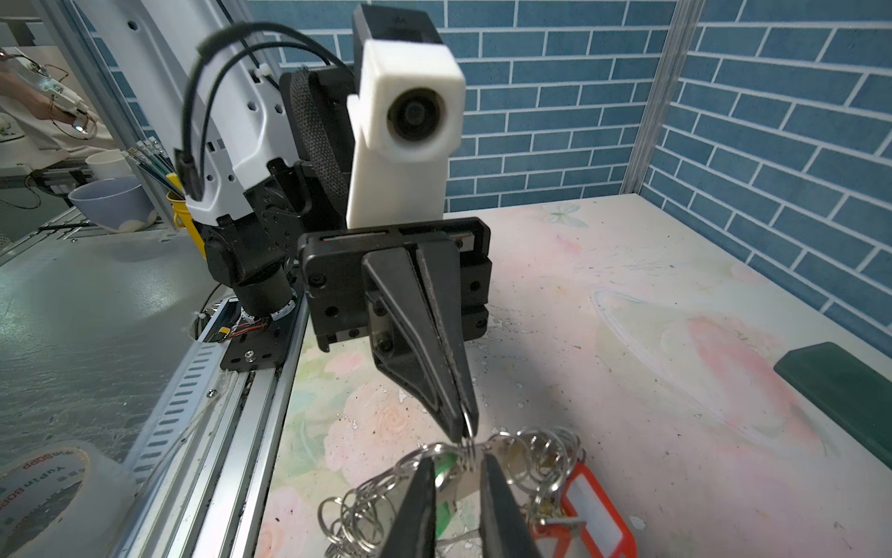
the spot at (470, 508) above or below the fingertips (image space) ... Below
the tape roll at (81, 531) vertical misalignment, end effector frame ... Down by 16.3 cm
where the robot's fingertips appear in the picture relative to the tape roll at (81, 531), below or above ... Above
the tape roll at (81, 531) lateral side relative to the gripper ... Left
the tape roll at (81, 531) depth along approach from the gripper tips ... 7.3 cm
